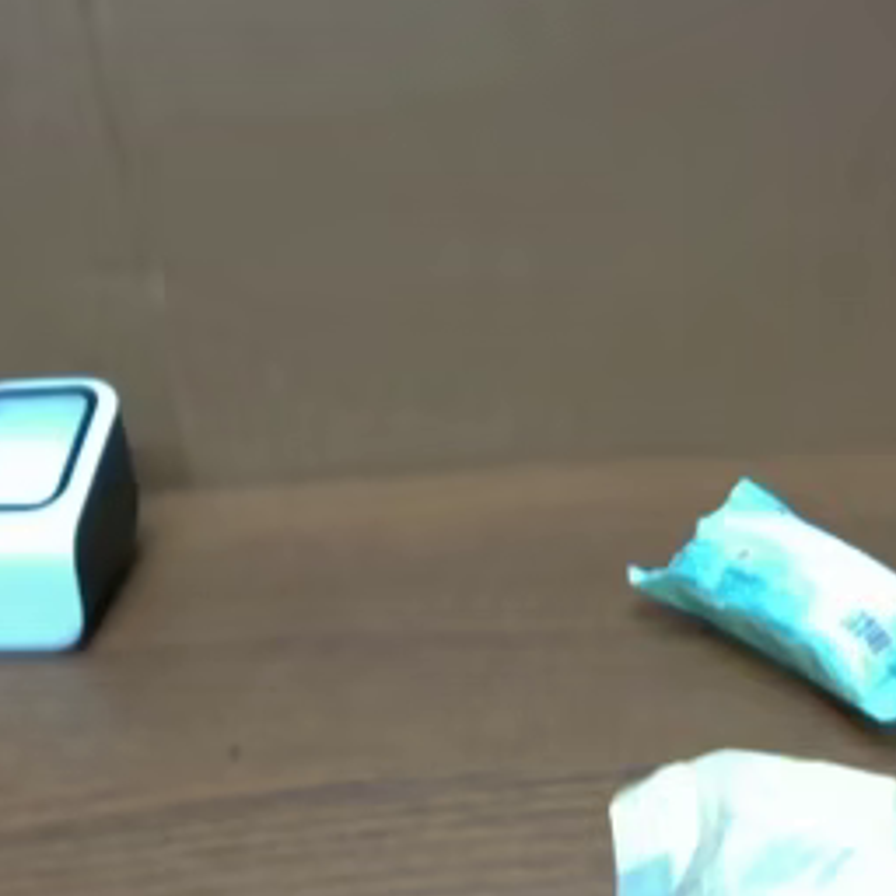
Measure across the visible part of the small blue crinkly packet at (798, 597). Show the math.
True size ~ 5.1 cm
Edge pixels: (767, 654), (832, 537)
Apparent size = sqrt((832 - 767)**2 + (654 - 537)**2) = 134 px
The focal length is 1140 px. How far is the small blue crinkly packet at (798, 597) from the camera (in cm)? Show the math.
Depth = focal length * true size / apparent size = 1140 * 5.1 / 134 = 43.4 cm
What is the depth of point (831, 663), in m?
0.413
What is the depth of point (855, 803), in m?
0.341
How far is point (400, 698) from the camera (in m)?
0.467
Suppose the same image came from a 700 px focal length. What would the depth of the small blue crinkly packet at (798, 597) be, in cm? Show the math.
Depth = focal length * true size / apparent size = 700 * 5.1 / 134 = 26.6 cm
